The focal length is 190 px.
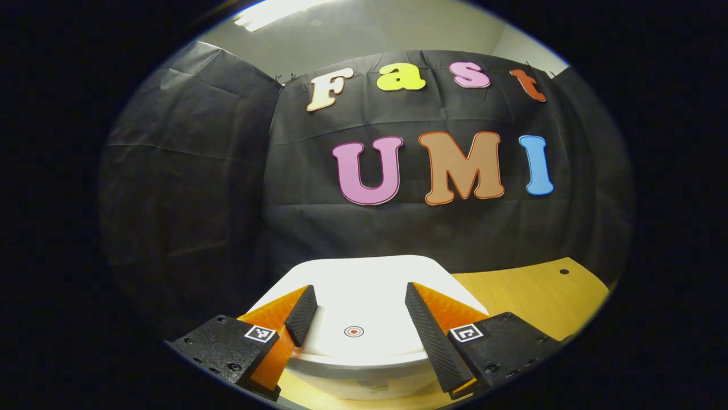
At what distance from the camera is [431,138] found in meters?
0.58

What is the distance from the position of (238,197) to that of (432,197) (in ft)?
2.61

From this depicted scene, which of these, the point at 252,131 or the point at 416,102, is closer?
the point at 416,102

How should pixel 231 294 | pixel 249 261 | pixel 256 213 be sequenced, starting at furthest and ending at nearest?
pixel 256 213 → pixel 249 261 → pixel 231 294

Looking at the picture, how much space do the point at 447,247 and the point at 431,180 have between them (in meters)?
0.31

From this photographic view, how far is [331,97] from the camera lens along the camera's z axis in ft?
2.42

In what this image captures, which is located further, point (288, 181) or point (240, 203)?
point (288, 181)

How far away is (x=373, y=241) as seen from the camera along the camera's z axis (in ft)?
2.40

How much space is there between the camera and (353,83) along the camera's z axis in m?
0.70

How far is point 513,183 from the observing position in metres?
0.52

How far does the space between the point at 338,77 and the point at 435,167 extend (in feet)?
2.52

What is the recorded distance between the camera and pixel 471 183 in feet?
1.89

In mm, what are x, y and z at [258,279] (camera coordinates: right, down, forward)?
(-523, 409, 712)

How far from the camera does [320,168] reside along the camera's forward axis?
0.75 metres

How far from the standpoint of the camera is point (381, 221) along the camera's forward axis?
2.312ft

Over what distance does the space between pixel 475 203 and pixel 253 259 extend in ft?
3.29

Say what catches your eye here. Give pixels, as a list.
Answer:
- white bin lid [364,285]

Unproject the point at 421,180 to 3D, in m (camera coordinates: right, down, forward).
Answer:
(0.210, -0.109, 0.631)
